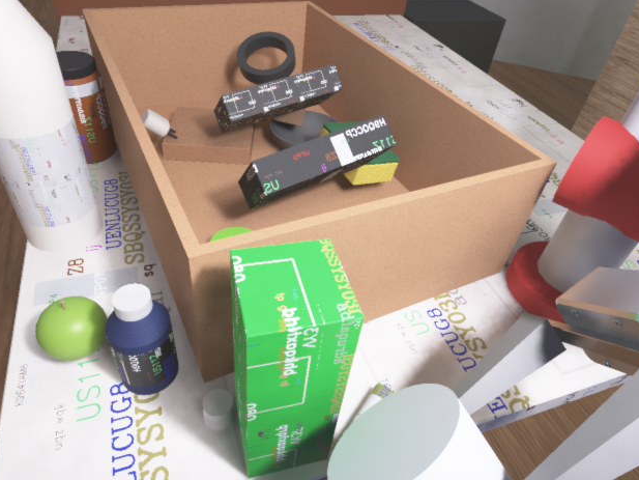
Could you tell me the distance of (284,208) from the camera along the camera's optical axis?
2.154 feet

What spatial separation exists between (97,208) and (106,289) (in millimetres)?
118

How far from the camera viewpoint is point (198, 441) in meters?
0.402

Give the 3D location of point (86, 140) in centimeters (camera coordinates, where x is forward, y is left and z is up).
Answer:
(66.5, 34.1, 14.5)

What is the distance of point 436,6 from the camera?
209.8cm

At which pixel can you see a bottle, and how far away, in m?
(142, 340), 0.381 m

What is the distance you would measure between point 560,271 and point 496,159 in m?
0.151

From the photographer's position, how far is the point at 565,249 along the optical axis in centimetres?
51.5

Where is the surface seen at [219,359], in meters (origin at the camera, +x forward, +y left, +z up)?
(0.430, 0.095, -0.113)

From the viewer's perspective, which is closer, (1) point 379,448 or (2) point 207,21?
(1) point 379,448

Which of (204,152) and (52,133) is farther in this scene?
(204,152)

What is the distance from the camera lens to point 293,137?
804mm

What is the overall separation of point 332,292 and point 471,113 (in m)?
0.389

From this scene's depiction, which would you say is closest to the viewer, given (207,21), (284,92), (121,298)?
(121,298)

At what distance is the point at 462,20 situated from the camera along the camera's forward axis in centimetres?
198.4

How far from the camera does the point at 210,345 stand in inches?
16.18

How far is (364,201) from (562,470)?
19.94 inches

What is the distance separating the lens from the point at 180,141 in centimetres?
70.9

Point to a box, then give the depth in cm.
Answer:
(291, 350), 27.3 cm
